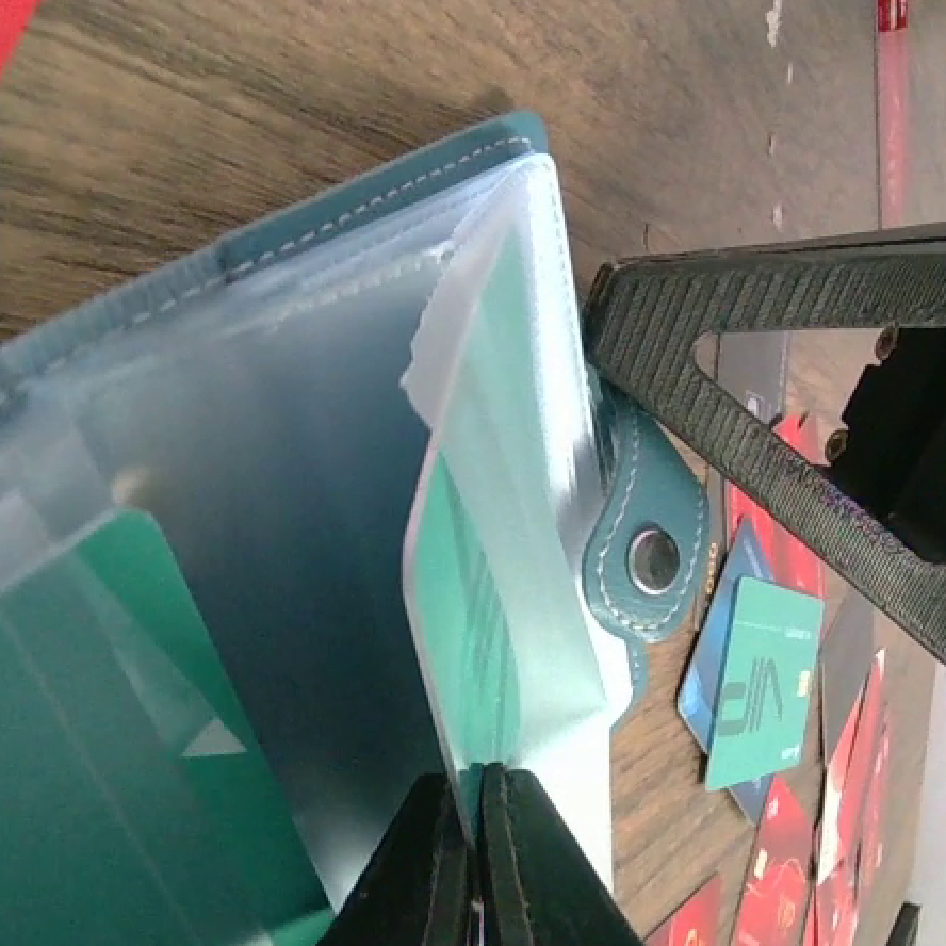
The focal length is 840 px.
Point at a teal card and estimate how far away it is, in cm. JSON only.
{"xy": [776, 621], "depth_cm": 23.4}
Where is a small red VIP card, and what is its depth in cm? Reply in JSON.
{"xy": [776, 876], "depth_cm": 27.8}
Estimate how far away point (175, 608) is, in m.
0.067
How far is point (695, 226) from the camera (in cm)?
17.1
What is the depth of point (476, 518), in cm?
9.6
